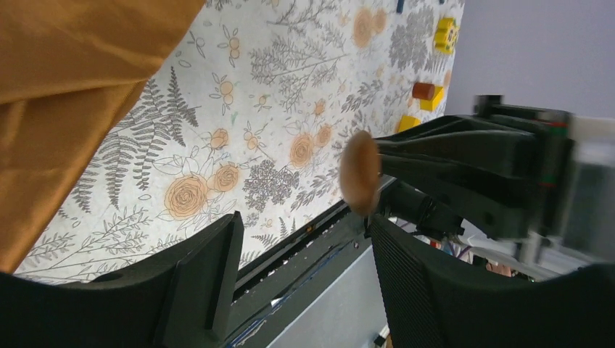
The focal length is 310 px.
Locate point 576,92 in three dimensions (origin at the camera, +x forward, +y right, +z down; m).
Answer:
(0.610, 0.529, -0.168)

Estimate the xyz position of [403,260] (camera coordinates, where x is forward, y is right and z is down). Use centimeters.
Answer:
(9.4, 2.9, 2.5)

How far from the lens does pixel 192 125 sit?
0.25m

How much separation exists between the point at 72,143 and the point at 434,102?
1.850ft

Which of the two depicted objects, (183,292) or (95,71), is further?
(95,71)

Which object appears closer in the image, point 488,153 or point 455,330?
point 455,330

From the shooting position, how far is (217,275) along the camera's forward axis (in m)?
0.11

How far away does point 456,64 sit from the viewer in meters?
0.73

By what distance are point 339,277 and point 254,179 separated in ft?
0.98

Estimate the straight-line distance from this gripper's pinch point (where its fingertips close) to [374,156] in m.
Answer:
0.05

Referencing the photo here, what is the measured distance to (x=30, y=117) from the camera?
16.1cm

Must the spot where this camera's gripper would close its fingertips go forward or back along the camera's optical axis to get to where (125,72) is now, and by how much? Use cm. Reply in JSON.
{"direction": "forward", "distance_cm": 3.2}

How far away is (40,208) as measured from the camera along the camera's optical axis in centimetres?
17.2

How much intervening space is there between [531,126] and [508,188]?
1.31 inches

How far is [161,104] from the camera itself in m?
0.23

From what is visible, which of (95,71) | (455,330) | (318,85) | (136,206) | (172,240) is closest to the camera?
(455,330)

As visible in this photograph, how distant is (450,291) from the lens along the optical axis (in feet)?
0.21

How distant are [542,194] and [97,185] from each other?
265 millimetres

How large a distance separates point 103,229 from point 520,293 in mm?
252

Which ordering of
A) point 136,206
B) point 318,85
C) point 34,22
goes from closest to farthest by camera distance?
point 34,22, point 136,206, point 318,85

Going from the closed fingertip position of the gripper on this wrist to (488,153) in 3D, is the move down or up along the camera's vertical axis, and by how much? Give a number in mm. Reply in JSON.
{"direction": "up", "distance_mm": 31}

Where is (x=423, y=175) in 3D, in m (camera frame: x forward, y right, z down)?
(0.200, 0.073, -0.001)

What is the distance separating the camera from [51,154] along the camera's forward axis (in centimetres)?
17.0

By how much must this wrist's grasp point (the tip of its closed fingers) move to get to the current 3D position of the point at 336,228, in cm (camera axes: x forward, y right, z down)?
(33.7, 4.6, 6.0)

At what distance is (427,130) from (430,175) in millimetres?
46

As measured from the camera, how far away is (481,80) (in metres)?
0.71

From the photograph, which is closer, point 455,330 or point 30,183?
point 455,330
